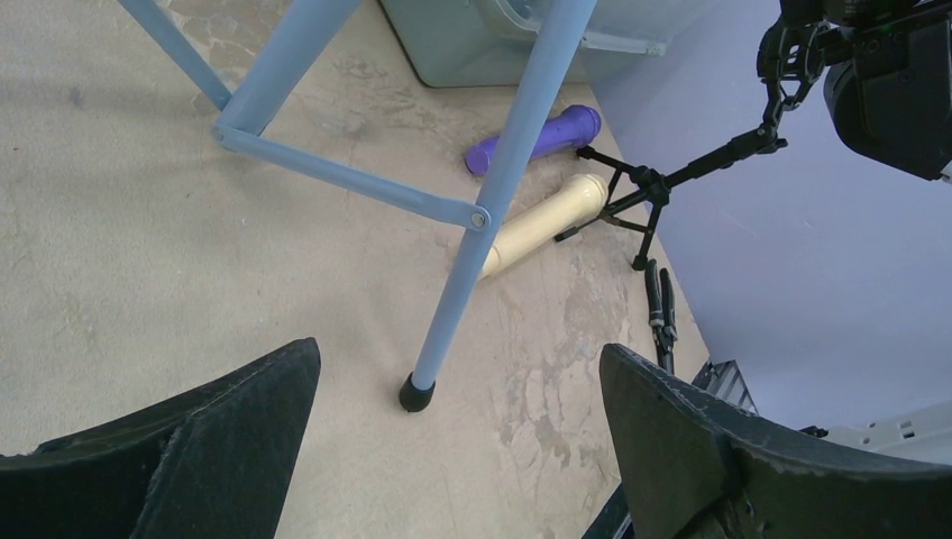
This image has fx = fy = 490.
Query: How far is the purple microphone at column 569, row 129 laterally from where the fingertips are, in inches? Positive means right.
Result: 4
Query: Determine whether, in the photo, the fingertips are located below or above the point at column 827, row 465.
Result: above
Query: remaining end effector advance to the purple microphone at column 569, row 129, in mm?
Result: 386
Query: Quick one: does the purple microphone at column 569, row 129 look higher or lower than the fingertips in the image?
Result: higher
